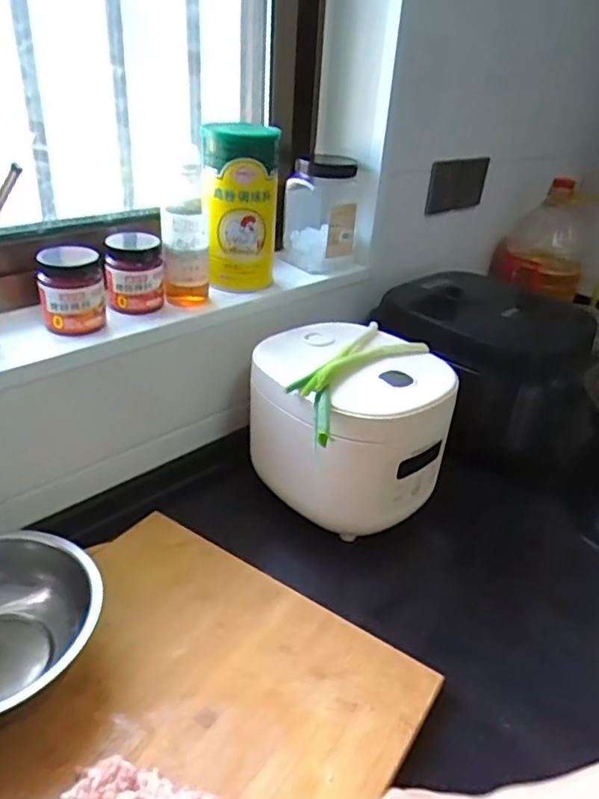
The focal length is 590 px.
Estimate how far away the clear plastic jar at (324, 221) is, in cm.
92.7
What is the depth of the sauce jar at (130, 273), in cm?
74.4
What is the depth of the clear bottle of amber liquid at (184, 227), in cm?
77.6
